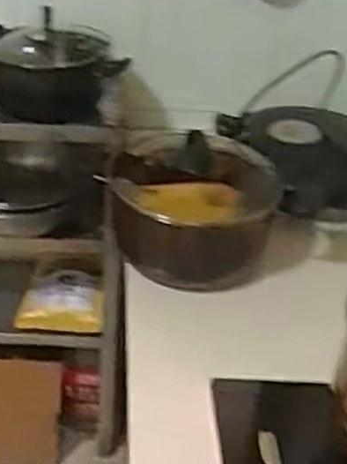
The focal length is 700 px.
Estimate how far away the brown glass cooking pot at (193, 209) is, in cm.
103.4
